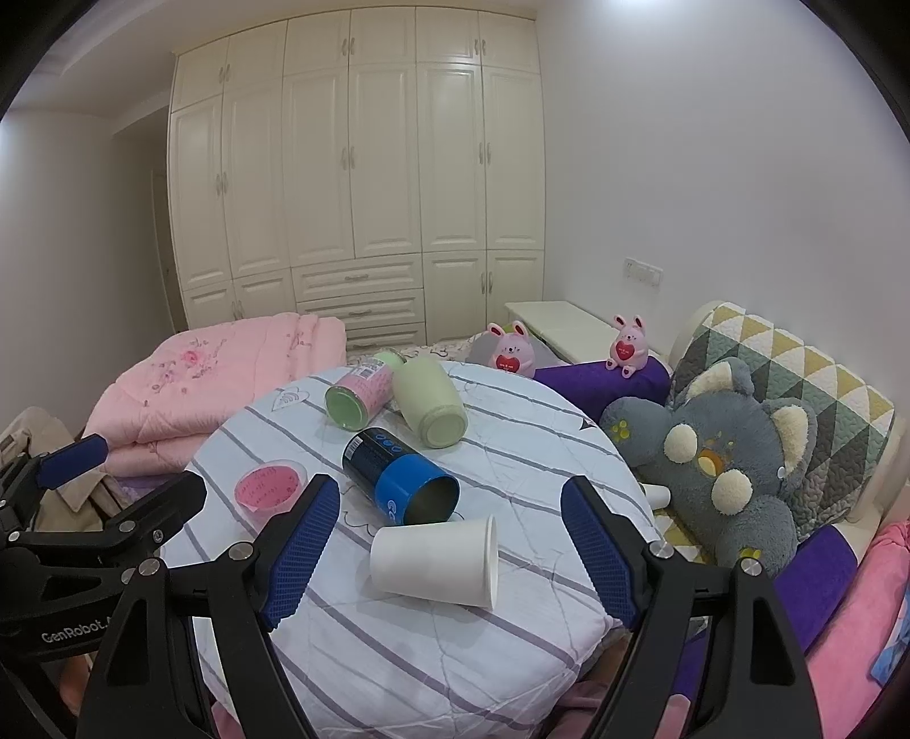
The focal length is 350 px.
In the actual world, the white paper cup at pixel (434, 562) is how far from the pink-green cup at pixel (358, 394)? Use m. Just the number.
0.256
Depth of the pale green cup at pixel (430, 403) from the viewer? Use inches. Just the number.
15.7
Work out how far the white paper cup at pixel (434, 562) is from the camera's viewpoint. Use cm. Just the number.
21.2
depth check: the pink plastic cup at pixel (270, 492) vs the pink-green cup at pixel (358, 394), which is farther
pink-green cup
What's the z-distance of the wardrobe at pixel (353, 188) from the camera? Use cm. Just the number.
169.9
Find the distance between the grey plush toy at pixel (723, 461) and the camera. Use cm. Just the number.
55.0
